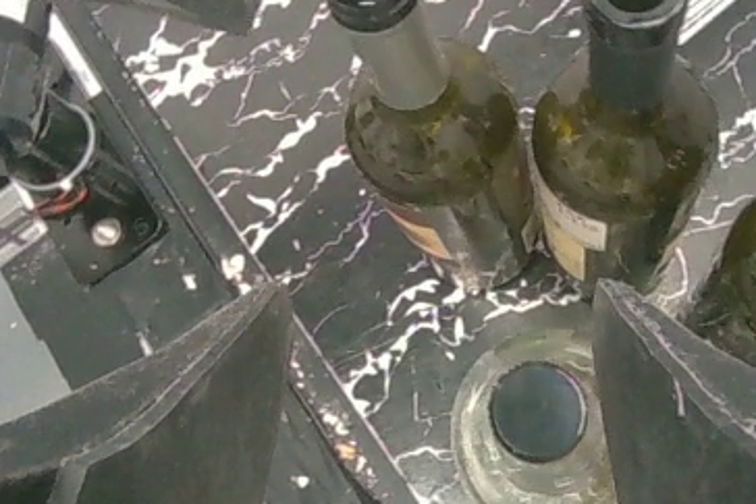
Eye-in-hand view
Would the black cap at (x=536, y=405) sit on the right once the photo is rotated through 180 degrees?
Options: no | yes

no

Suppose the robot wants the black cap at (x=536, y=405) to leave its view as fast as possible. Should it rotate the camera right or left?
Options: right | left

left

